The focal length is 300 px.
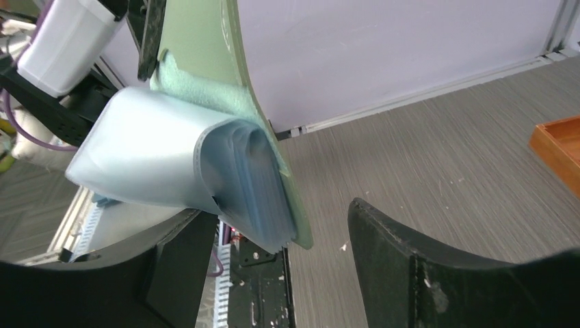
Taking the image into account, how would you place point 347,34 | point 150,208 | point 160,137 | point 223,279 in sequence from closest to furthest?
point 160,137
point 223,279
point 347,34
point 150,208

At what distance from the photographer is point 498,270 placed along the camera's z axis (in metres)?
0.043

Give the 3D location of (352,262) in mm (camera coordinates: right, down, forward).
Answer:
(109, 157, 486)

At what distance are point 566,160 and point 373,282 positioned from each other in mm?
539

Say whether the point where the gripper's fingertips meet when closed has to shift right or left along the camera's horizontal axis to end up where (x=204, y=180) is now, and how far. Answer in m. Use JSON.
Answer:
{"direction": "left", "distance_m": 0.030}

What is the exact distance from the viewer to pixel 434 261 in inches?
2.65

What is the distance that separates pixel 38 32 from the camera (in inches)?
12.49

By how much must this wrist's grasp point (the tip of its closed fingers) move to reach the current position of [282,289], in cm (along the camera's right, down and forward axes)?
(-0.3, 18.4, 34.0)

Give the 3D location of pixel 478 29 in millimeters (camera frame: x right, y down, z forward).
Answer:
(443, -319, 675)

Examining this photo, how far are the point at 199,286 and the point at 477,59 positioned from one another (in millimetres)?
859

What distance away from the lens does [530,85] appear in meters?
0.631

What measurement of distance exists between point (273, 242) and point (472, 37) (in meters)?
0.789

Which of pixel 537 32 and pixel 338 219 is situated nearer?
pixel 338 219

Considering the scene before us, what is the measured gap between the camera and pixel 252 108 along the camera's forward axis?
0.115 m

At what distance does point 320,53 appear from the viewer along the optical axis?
68.8cm

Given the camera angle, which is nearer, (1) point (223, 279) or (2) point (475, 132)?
(1) point (223, 279)

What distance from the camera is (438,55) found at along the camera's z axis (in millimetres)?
715

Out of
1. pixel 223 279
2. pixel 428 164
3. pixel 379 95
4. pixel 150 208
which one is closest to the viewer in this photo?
pixel 223 279

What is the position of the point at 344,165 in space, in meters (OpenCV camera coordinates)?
(0.124, -0.006, 0.631)

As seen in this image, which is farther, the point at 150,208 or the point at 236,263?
the point at 150,208

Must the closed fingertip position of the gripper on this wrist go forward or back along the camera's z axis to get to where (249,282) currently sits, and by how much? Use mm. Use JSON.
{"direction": "forward", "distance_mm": 363}

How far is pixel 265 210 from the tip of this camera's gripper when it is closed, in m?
0.025

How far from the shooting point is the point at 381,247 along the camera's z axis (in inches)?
3.83

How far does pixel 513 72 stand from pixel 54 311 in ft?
2.859

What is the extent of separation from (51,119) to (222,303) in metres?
0.375

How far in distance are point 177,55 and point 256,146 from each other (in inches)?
2.21

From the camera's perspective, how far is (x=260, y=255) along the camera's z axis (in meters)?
0.539
